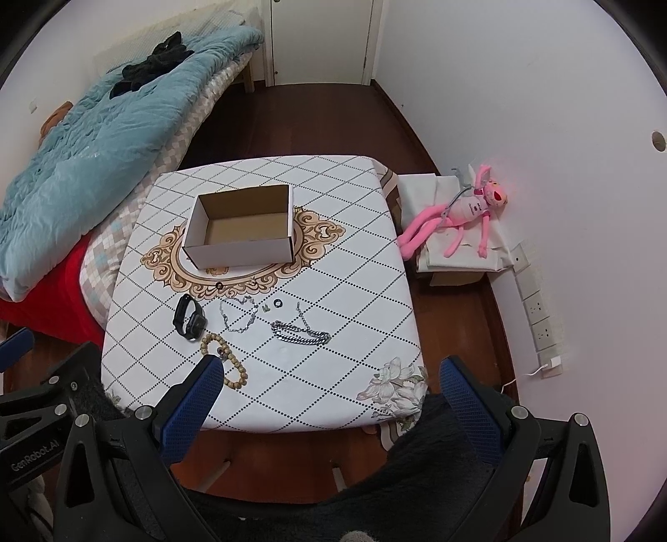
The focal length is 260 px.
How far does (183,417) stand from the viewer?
6.9 cm

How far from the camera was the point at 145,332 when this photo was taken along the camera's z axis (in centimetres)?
35.1

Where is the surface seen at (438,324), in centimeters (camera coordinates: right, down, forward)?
(38.0, 14.5, 85.5)

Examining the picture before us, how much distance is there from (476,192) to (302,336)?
2.498 feet

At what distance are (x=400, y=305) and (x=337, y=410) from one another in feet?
0.62

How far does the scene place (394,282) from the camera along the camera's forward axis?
1.379 ft

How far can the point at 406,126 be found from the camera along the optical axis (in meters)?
1.37

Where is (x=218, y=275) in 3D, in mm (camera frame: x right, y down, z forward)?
(-193, -14, 408)

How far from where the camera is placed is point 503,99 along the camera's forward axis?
0.55 metres

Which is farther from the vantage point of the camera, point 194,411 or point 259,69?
point 259,69

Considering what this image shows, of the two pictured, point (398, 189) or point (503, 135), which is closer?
point (503, 135)

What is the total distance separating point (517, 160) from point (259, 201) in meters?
0.78

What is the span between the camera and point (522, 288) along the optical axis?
2.193ft

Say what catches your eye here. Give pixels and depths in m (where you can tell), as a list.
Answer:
- watch [190, 319]: 0.340 m
- bead bracelet [225, 360]
- link bracelet [300, 333]
- ring [278, 303]
- box [241, 246]: 0.369 m

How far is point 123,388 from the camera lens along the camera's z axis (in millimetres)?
300

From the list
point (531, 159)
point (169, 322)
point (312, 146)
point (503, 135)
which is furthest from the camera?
point (312, 146)

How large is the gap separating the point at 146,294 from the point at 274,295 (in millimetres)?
248

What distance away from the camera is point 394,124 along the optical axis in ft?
4.80
